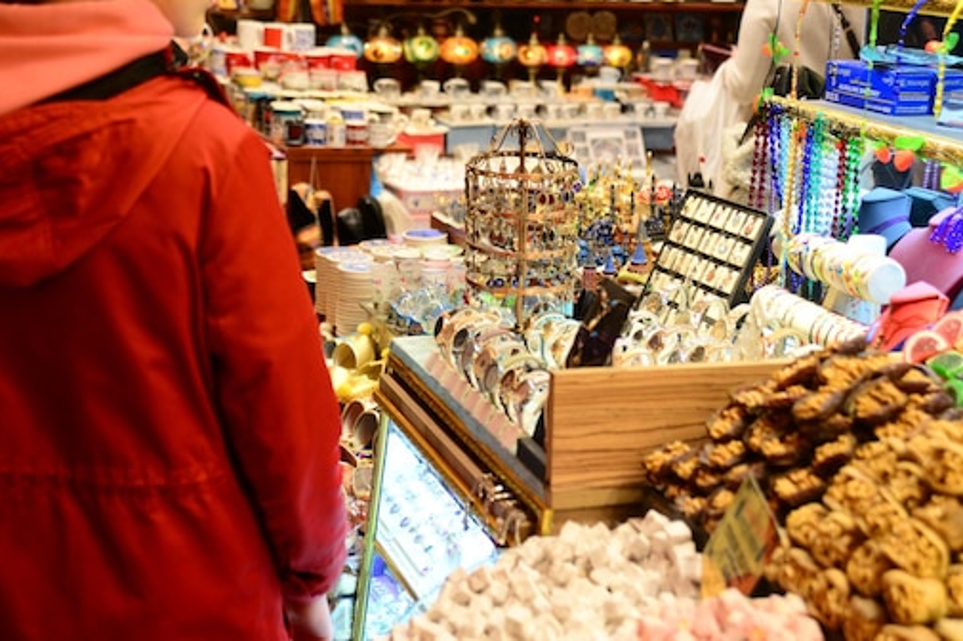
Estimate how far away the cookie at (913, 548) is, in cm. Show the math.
Edge pixels: (884, 530), (945, 573)
True span ≈ 7.2 cm
Span in the image = √((945 - 884)² + (573 - 530)²) = 75 px
Focal length ≈ 1450 px
Distance = focal length · true span / span in the image = 1450 · 7.2 / 75 = 139.2 cm
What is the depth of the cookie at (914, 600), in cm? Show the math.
Edge pixels: (882, 597), (947, 597)
True span ≈ 6.1 cm
Span in the image = 947 - 882 = 65 px
Distance = focal length · true span / span in the image = 1450 · 6.1 / 65 = 136.1 cm
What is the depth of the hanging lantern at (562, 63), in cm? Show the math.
Edge pixels: (560, 32), (565, 89)
True span ≈ 30.5 cm
Span in the image = √((565 - 560)² + (89 - 32)²) = 57 px
Distance = focal length · true span / span in the image = 1450 · 30.5 / 57 = 775.9 cm
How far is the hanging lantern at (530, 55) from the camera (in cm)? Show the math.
Edge pixels: (533, 30), (532, 80)
True span ≈ 26.4 cm
Span in the image = √((533 - 532)² + (80 - 30)²) = 50 px
Distance = focal length · true span / span in the image = 1450 · 26.4 / 50 = 765.6 cm
